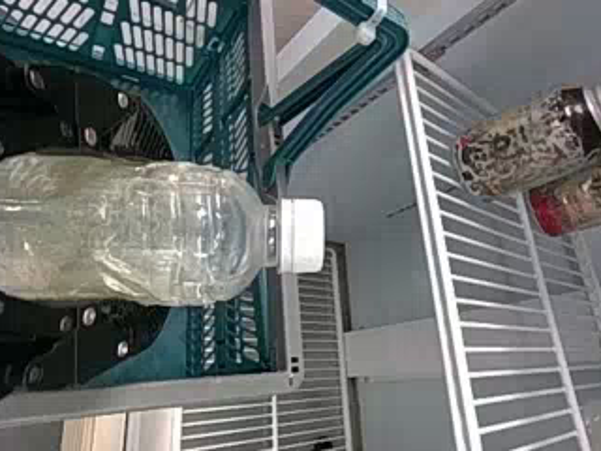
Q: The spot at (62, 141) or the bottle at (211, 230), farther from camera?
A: That's the bottle at (211, 230).
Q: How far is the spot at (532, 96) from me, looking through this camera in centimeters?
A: I'd say 44.4 cm.
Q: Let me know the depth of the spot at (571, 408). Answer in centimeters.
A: The spot at (571, 408) sits about 34.3 cm away.
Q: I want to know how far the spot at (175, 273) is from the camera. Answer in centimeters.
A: That's 14.8 cm.
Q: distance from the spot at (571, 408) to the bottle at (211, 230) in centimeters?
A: Estimated: 36.2 cm.
